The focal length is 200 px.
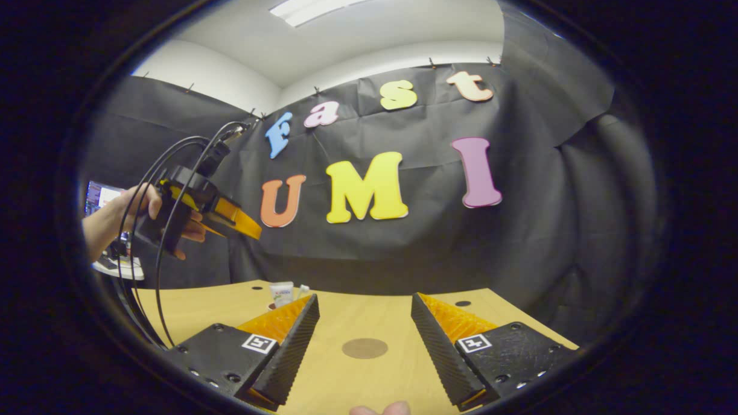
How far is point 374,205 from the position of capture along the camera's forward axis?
77.3 cm

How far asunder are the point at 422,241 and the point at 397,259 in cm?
11.6

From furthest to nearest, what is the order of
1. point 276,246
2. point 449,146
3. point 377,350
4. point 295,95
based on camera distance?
1. point 295,95
2. point 276,246
3. point 449,146
4. point 377,350

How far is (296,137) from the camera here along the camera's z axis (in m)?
1.147

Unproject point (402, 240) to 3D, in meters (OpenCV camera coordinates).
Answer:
(0.121, 0.138, 0.689)

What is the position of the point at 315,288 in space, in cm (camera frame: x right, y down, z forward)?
(-23.8, 40.8, 77.1)

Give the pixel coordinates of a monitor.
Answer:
(100,196)

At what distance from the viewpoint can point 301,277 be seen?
0.801 metres

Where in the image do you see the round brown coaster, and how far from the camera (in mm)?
(365, 348), 297 mm

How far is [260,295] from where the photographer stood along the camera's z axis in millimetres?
634

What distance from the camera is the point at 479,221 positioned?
0.601 metres

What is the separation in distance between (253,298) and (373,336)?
0.520m

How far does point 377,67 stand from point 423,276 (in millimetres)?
1976

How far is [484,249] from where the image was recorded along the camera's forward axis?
0.581 m

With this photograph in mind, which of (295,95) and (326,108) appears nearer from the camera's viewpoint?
(326,108)

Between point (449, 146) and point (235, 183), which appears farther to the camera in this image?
point (235, 183)

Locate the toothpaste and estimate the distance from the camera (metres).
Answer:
[282, 291], 0.358 metres

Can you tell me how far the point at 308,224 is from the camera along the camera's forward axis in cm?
86.6

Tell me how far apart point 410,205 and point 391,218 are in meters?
0.089

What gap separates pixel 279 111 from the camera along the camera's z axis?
136.0cm
